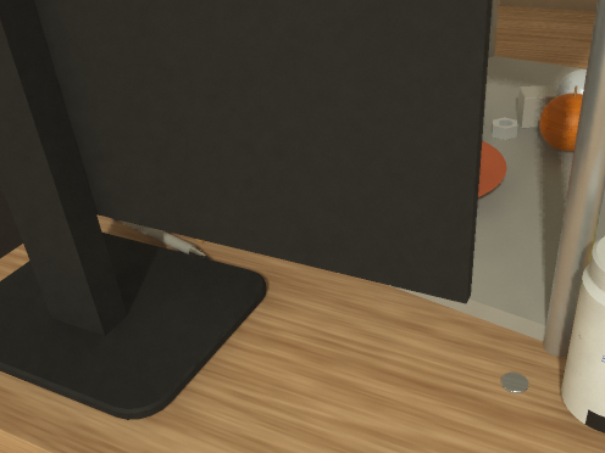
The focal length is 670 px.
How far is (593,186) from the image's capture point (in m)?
0.387

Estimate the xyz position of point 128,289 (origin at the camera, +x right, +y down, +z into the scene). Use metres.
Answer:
(-0.143, 0.052, 0.553)

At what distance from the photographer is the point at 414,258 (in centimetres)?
36.1

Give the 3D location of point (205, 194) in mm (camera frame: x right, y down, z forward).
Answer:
(-59, -20, 413)

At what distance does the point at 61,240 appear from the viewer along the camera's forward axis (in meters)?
0.466

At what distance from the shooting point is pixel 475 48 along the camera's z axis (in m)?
0.288

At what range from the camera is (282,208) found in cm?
38.9

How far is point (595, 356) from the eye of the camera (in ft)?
1.222

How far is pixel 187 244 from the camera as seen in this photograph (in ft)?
1.979

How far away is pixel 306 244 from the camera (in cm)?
39.4

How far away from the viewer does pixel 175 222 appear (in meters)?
0.440
